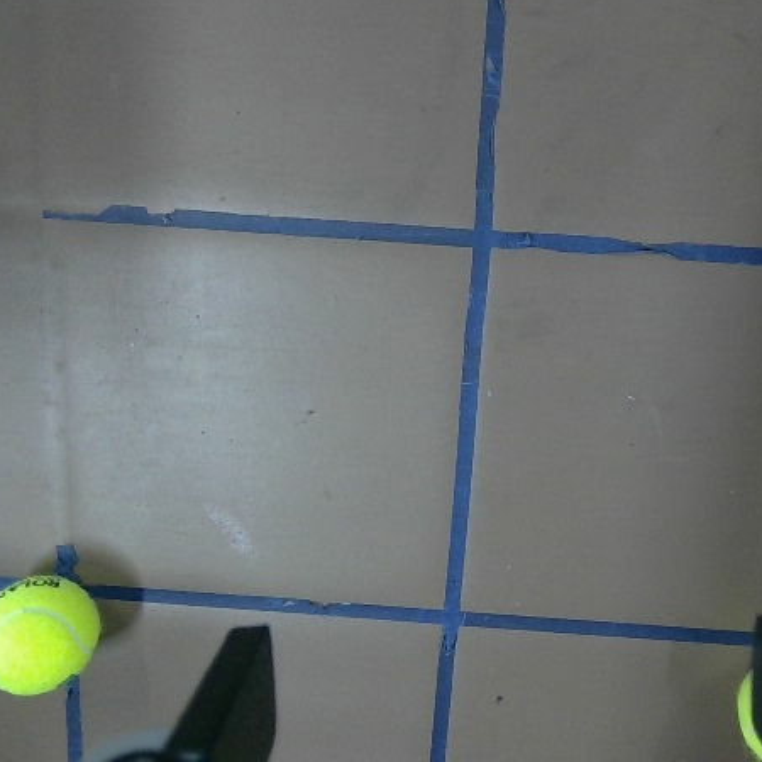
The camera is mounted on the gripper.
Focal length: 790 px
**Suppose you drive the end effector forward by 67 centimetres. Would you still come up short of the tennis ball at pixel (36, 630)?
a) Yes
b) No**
b) No

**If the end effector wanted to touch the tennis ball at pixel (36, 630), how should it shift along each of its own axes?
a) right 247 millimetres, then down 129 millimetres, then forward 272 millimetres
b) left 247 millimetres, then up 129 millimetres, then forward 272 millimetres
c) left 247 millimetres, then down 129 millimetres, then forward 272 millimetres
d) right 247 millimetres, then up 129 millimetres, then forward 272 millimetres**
c) left 247 millimetres, then down 129 millimetres, then forward 272 millimetres

